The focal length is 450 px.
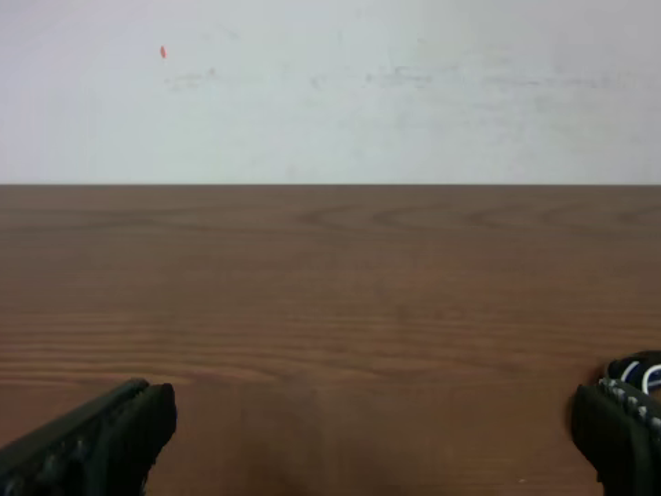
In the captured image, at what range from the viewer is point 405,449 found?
0.271m

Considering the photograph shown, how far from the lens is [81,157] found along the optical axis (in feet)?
2.017

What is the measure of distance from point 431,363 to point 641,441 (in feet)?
0.863

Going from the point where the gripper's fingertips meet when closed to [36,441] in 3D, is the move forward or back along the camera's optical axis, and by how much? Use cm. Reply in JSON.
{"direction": "back", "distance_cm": 2.4}

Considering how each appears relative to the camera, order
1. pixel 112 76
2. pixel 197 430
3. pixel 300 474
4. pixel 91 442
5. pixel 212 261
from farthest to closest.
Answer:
1. pixel 112 76
2. pixel 212 261
3. pixel 197 430
4. pixel 300 474
5. pixel 91 442

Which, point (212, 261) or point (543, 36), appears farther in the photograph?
point (543, 36)

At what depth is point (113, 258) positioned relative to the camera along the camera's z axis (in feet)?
1.538

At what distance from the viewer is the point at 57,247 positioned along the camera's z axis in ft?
1.607

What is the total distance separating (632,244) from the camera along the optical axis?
18.49 inches

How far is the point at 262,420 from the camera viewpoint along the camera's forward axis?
0.295 metres

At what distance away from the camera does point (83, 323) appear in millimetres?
384

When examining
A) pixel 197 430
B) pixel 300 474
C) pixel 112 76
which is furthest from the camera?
pixel 112 76

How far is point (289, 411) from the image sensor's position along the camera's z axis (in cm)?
30.0

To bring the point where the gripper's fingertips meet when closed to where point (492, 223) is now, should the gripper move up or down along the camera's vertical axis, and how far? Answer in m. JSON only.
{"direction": "up", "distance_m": 0.062}

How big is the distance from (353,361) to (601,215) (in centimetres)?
39.7

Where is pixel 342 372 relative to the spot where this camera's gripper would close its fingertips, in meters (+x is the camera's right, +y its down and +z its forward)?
(0.000, 0.057, 0.233)

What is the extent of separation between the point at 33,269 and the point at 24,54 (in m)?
0.277

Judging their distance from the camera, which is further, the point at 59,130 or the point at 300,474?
the point at 59,130

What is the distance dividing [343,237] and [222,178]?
0.221 metres

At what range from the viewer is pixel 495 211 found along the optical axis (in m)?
0.546

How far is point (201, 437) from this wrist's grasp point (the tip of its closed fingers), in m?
0.227

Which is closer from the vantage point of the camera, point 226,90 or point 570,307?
point 570,307

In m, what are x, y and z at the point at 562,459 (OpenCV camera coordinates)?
(0.141, 0.129, 0.258)

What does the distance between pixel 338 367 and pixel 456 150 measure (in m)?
0.380

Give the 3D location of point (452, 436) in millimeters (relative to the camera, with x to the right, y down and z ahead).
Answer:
(78, 120, 277)

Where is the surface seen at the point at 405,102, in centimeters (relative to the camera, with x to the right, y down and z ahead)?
(9.7, -18.6, 56.5)

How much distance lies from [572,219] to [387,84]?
11.15 inches
